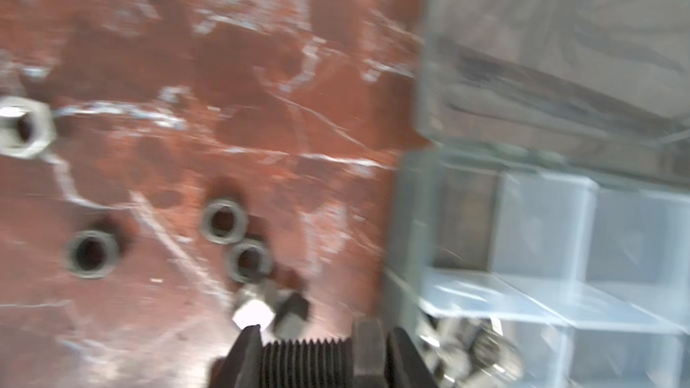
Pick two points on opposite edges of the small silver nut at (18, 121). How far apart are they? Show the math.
True size ≈ 2.3 cm
Endpoints: (11, 156), (23, 98)
Size in pixels = √((23 − 11)² + (156 − 98)²) = 59 px
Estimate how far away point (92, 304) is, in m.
0.163
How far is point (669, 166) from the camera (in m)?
0.242
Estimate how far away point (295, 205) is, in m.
0.183
